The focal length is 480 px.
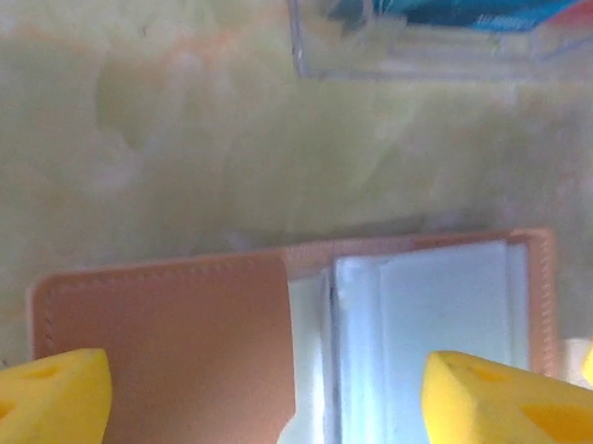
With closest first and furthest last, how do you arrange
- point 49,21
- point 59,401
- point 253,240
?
point 59,401
point 49,21
point 253,240

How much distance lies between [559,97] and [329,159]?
110 mm

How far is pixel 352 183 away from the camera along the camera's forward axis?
0.141 meters

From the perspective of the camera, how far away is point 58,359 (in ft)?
0.268

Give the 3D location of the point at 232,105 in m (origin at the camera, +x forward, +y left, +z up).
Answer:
(0.120, 0.016, 0.030)

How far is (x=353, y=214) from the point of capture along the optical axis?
14.1 centimetres

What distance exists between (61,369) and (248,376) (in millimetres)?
46

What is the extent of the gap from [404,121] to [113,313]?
10.2cm

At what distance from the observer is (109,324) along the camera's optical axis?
0.096 metres

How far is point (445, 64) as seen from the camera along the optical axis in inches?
6.20

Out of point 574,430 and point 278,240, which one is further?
point 278,240

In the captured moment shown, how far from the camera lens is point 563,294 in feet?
0.635

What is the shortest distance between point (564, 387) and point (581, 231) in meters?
0.143

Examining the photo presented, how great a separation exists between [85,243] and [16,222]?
0.049ft

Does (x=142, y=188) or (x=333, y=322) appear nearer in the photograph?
(x=142, y=188)

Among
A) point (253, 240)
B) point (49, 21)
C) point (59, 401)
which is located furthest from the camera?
point (253, 240)

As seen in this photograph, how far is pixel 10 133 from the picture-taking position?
9.5 centimetres

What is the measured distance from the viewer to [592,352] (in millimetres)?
131

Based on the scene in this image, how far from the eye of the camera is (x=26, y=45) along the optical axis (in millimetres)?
96

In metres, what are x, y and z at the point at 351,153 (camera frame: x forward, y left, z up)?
(0.140, -0.016, 0.020)

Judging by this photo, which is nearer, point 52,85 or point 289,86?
point 52,85

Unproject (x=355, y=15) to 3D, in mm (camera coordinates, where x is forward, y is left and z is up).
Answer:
(131, -16, 58)

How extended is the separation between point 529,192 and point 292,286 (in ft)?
0.342
